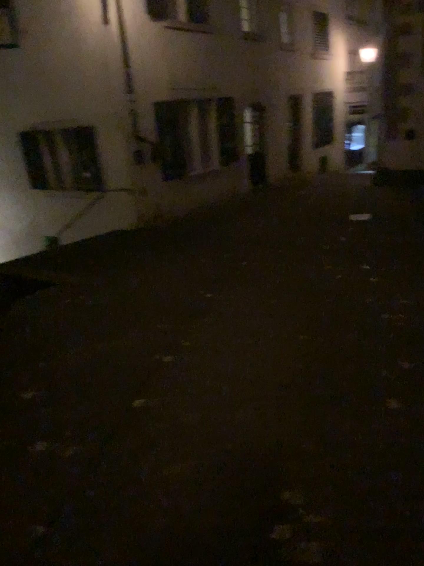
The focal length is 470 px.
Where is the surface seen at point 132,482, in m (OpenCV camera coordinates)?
(-0.40, 1.06, 2.41)

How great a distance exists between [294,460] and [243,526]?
0.52m

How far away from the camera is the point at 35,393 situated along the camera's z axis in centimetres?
348

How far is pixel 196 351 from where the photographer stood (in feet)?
13.4

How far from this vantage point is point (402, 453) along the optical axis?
7.75ft

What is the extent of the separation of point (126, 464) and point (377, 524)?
1.32m

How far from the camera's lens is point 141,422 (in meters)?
3.00

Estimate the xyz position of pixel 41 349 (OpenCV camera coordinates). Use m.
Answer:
(-1.57, 0.67, 4.34)

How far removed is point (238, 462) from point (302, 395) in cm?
80

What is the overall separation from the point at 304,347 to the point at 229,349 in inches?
25.2

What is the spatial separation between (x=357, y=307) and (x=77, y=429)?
2908mm

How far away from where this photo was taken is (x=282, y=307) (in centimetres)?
493

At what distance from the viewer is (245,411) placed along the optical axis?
299cm

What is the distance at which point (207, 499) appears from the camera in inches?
87.0

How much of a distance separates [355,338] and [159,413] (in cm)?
179

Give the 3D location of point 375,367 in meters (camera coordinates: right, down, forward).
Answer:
(1.18, 0.64, 3.35)

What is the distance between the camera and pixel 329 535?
1927mm

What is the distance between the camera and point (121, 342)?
443cm
